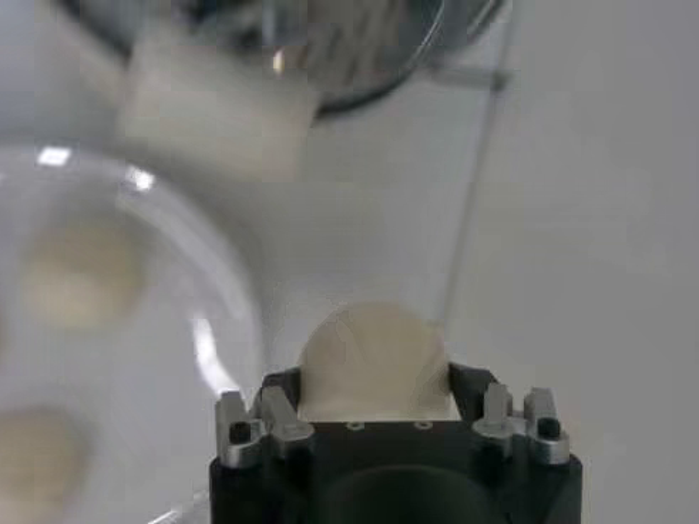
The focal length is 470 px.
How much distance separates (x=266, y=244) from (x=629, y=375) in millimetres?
501

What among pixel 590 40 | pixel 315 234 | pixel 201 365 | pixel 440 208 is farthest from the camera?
pixel 590 40

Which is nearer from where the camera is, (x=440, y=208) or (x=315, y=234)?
(x=315, y=234)

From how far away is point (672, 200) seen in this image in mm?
627

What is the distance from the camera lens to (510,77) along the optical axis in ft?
1.71

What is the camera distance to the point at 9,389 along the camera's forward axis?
33.2cm

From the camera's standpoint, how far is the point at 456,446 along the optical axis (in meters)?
0.15

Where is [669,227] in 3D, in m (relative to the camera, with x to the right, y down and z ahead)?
(0.435, -0.047, 0.625)

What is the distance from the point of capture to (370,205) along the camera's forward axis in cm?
45.7

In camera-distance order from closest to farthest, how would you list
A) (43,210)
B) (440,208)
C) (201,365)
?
(43,210) < (201,365) < (440,208)

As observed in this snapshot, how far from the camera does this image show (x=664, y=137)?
0.62 metres

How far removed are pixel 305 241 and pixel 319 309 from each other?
2.55 inches

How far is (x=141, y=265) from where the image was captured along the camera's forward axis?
1.201ft

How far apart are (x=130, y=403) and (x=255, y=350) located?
0.10 m

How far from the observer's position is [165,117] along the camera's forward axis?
254 millimetres

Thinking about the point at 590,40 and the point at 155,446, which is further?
the point at 590,40

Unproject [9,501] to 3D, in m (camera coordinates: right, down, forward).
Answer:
(-0.240, 0.169, 0.328)

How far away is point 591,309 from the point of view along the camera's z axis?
0.57 m

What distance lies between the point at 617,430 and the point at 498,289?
269 millimetres

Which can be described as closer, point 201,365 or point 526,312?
point 201,365

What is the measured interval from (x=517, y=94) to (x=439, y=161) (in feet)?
0.44

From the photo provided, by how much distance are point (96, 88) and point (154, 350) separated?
20.4 cm

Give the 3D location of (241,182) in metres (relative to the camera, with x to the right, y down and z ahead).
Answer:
(-0.093, -0.067, 0.404)
